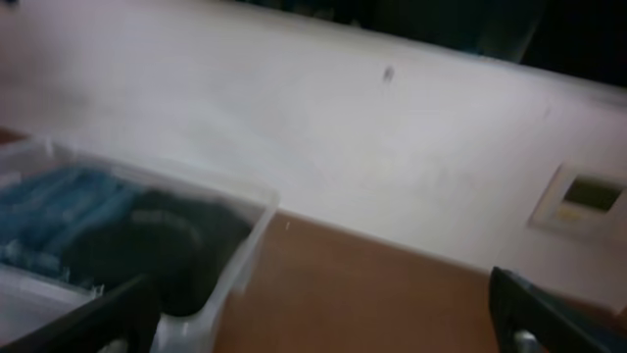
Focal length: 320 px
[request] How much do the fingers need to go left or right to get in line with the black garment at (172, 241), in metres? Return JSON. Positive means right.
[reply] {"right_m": -0.141}
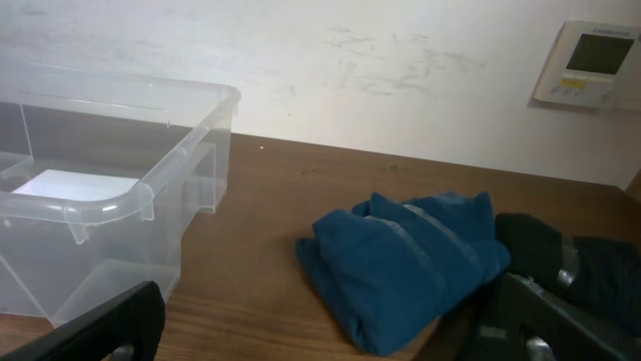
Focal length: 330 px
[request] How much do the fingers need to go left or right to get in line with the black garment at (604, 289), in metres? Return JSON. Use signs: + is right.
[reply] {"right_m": 0.286}
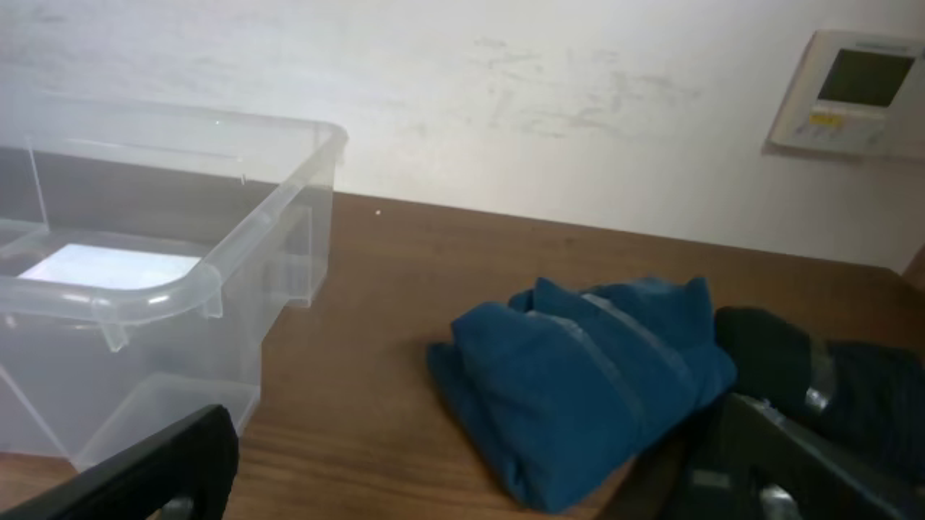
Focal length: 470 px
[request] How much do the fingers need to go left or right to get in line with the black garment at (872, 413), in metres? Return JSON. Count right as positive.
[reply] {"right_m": 0.287}
